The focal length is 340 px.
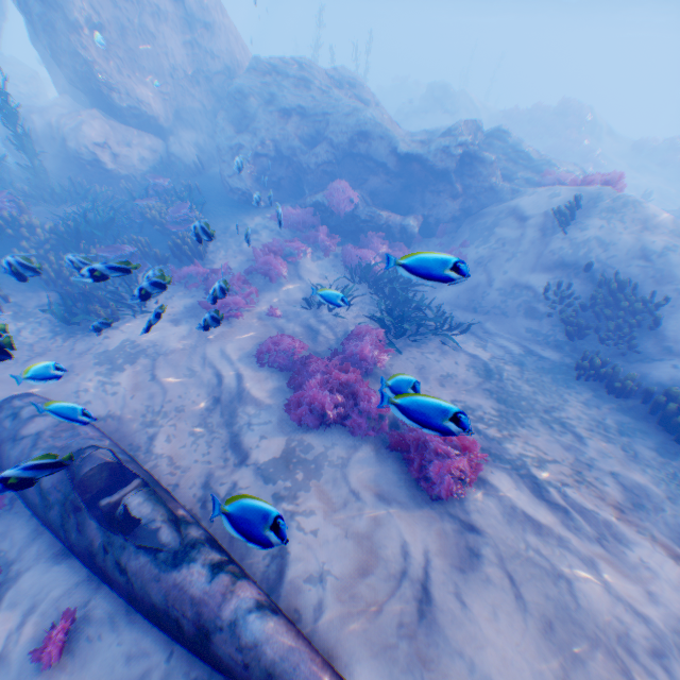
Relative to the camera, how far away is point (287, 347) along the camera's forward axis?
8484mm

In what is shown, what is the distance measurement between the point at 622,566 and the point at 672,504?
1.87m

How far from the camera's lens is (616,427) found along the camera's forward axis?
6766 mm

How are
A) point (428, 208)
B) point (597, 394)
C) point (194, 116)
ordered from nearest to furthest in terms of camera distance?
point (597, 394)
point (428, 208)
point (194, 116)

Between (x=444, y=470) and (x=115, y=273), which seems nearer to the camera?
(x=115, y=273)

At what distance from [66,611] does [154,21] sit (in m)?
19.9

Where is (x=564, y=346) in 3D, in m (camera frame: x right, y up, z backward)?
(6.10, -0.19, -9.23)

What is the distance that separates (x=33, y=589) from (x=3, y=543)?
1063mm

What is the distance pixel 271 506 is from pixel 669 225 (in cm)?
1298

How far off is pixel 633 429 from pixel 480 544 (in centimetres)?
476

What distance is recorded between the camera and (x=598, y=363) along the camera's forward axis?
8125mm

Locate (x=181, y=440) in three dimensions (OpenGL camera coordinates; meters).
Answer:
(-3.03, -1.92, -6.49)

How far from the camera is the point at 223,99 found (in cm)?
1655

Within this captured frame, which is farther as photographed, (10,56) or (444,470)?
(10,56)

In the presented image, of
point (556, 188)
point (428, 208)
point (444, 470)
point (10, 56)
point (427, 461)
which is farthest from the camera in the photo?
point (10, 56)

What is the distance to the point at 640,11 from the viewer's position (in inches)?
1623

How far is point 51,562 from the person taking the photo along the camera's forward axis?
15.6 feet

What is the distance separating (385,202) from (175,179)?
8780 millimetres

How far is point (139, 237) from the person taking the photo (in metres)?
11.1

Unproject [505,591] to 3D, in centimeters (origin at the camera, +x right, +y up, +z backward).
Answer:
(187, -285, -385)

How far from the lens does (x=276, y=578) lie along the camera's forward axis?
4309 mm

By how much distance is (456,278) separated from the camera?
2.75 metres

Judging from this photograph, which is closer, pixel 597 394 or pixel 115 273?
pixel 115 273
